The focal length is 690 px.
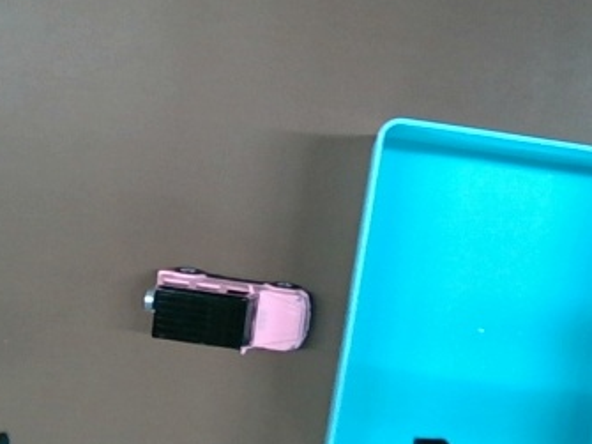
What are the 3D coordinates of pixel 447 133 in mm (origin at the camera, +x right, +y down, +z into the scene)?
(98, -58, 447)

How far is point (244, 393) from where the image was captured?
1.868 feet

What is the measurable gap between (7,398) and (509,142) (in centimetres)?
44.6

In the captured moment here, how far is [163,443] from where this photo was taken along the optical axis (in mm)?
573

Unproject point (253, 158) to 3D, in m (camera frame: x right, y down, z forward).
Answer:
(-0.034, -0.051, 0.547)

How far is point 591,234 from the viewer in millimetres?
553

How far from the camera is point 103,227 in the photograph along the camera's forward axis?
551 millimetres

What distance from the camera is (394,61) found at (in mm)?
538

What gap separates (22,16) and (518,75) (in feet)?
1.300

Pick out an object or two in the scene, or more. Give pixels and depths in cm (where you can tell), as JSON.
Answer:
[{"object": "jeep", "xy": [228, 315], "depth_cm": 51.0}, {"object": "bin", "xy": [354, 358]}]

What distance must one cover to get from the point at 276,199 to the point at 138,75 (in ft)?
0.485

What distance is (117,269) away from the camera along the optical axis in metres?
0.556

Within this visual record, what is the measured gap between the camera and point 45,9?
52.9 centimetres

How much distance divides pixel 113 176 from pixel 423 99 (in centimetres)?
25.4

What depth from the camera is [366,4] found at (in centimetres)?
53.3
